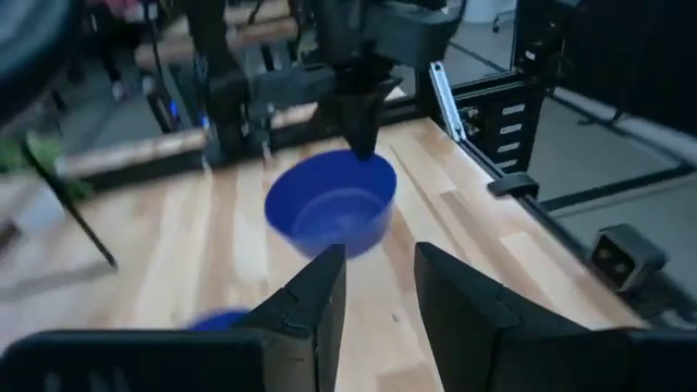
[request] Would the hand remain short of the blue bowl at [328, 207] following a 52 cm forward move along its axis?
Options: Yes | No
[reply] No
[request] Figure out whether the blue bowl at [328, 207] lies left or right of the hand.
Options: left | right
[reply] left
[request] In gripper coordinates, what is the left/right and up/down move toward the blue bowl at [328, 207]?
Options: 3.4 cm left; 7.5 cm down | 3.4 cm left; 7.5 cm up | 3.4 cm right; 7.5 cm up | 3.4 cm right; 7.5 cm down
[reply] 3.4 cm left; 7.5 cm down
